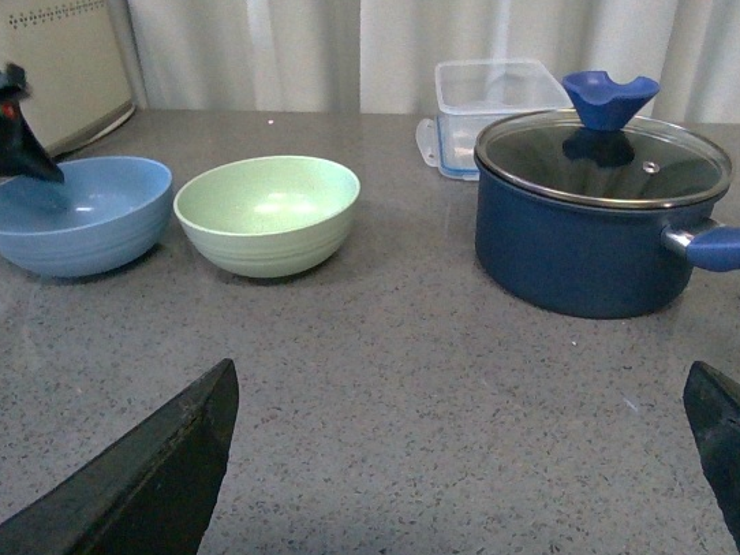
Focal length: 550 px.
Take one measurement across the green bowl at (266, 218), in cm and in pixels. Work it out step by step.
True size ≈ 12.3 cm
Opposite edges: (176, 216), (352, 216)
Size in pixels = 352 − 176 = 176 px
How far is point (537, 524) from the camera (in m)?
0.236
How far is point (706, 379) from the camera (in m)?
0.095
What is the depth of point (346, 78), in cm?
75.2
